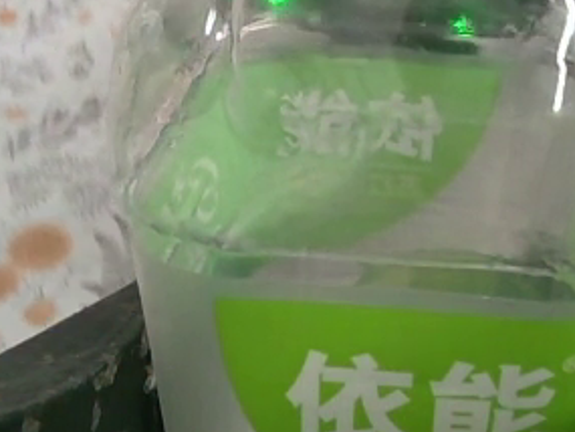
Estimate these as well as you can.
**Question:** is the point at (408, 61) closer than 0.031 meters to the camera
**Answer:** No

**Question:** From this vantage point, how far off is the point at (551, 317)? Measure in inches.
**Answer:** Roughly 2.8 inches.

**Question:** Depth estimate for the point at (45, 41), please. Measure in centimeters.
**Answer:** It's about 73.6 centimeters away.

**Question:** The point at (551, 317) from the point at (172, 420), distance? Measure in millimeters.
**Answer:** The distance is about 42 millimeters.

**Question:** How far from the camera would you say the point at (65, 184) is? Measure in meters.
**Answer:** Roughly 0.628 meters.

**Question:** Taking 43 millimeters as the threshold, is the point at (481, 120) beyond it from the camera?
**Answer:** Yes

